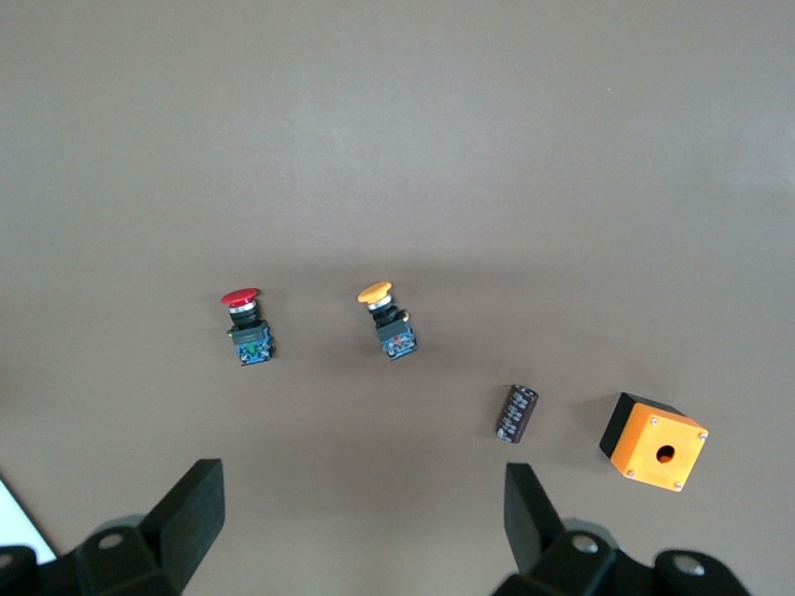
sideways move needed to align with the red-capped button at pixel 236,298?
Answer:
157mm left.
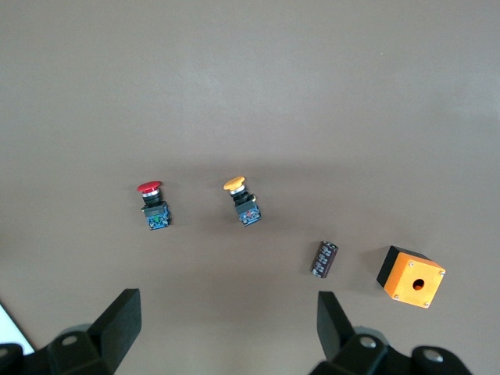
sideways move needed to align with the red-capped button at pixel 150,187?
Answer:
154mm left.
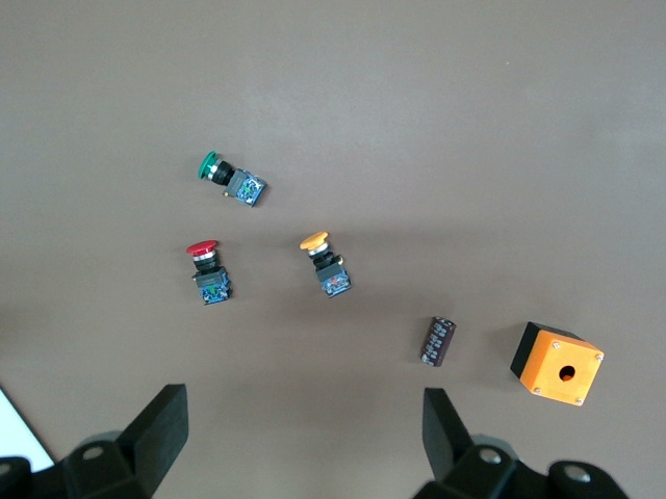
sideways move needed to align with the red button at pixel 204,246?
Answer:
151mm left.
